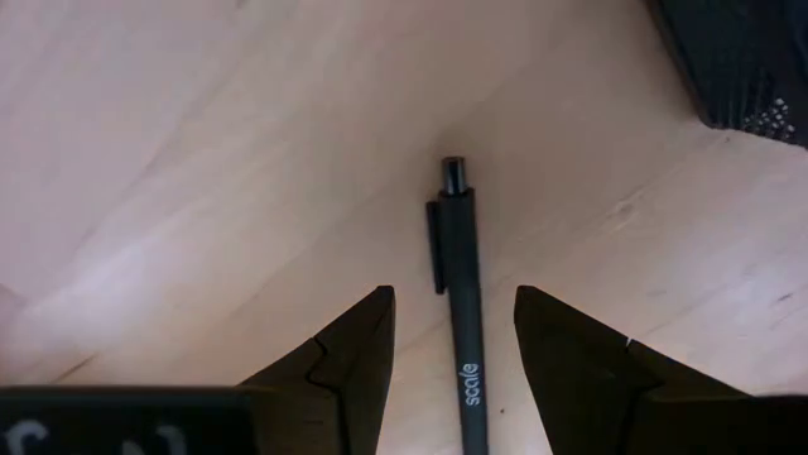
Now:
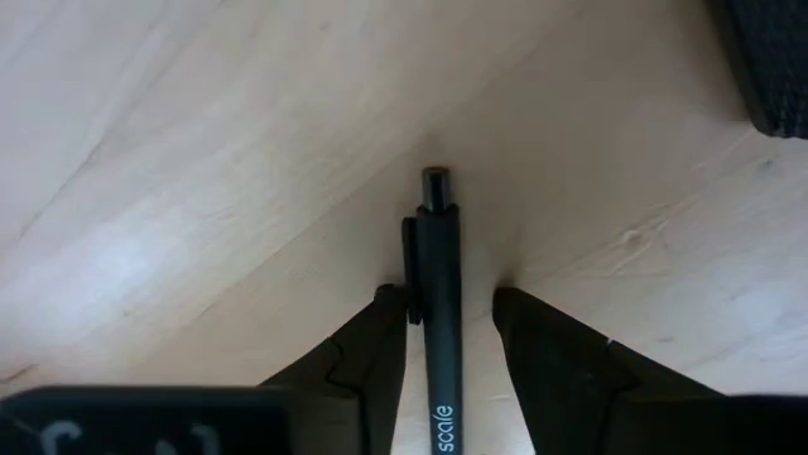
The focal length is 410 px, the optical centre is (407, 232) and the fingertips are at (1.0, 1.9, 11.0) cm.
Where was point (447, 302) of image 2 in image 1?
[467, 274]
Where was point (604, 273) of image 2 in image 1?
[602, 238]
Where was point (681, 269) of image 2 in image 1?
[664, 234]
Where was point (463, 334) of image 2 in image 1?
[483, 302]
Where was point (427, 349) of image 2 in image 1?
[452, 314]
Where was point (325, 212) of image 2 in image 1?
[357, 204]
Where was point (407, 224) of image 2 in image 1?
[430, 207]
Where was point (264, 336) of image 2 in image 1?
[303, 316]
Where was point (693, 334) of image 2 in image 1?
[679, 286]
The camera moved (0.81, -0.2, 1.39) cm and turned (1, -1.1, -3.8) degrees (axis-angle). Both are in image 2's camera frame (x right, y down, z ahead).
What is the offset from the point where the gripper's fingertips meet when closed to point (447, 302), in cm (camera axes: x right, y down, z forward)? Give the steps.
Same point in image 1: (467, 274)
Lens distortion: small
Without the rotation = (467, 274) rotated by (-1, 1.1, 3.8) degrees = (472, 286)
Disparity in x = 472 - 447 = 25 px
Pixels from centre = 472 - 407 = 65 px
Depth = (focal length * move right - pixels from centre * move ahead) / disparity = (410 * 0.81 - 65 * 1.39) / 25 = (332.1 - 90.35) / 25 = 241.75 / 25 = 9.7 cm
Right of the camera = (x - centre x) * depth / focal length = (447 - 407) * 9.7 / 410 = 0.9 cm
Down from the camera = (y - centre y) * depth / focal length = (302 - 232) * 9.7 / 410 = 1.7 cm
From the fingertips = (right, down, depth) - fingertips = (0.9, 1.7, 9.7) - (1.0, 1.9, 11.0) = (-0.1, -0.2, -1.3) cm
If I closed now, would that point be between the fingertips? yes
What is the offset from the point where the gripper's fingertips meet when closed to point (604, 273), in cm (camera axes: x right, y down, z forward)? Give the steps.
Same point in image 1: (602, 238)
Lens distortion: small
Without the rotation = (602, 238) rotated by (-1, 1.1, 3.8) degrees = (611, 259)
Disparity in y = 259 - 273 = -14 px
Pixels from centre = 259 - 232 = 27 px
Depth = (focal length * move down - pixels from centre * move ahead) / disparity = (410 * (-0.2) - 27 * 1.39) / (-14) = (-82 - 37.53) / (-14) = -119.53 / (-14) = 8.5 cm
Right of the camera = (x - centre x) * depth / focal length = (604 - 407) * 8.5 / 410 = 4.1 cm
Down from the camera = (y - centre y) * depth / focal length = (273 - 232) * 8.5 / 410 = 0.8 cm
From the fingertips = (right, down, depth) - fingertips = (4.1, 0.8, 8.5) - (1.0, 1.9, 11.0) = (3.1, -1.1, -2.5) cm
If I closed now, would that point be between the fingertips? maybe
